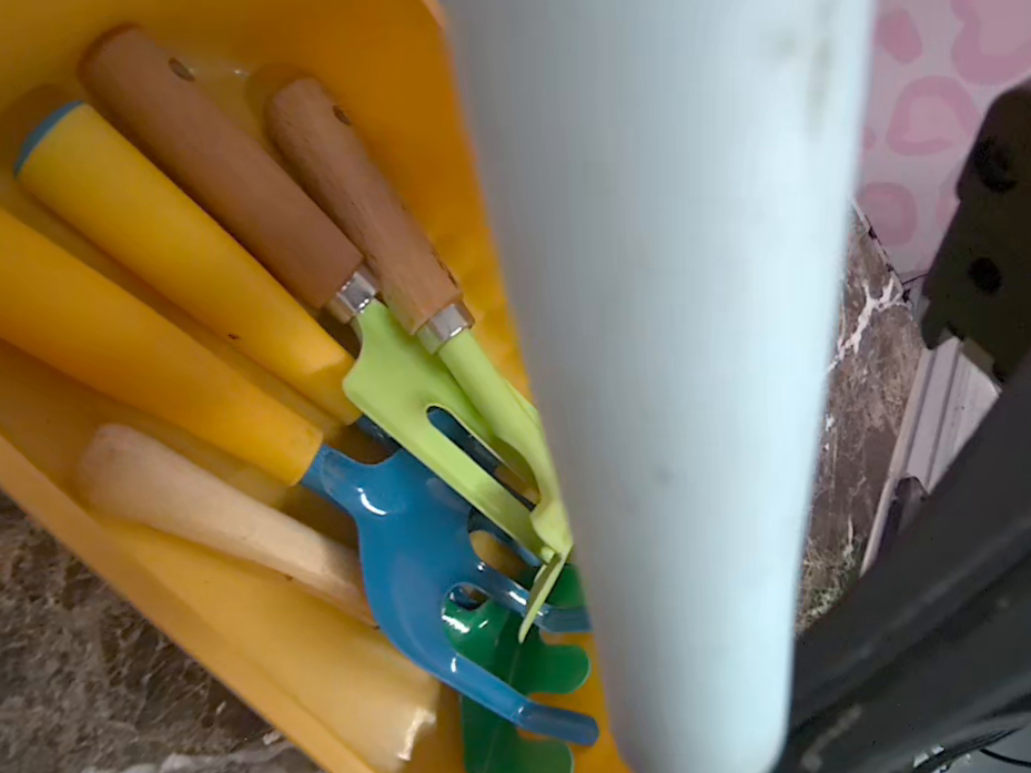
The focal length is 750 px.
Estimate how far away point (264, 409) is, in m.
0.203
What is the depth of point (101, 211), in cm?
18.8
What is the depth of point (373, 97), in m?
0.249
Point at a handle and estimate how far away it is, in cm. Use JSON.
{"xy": [154, 95], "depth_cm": 19.7}
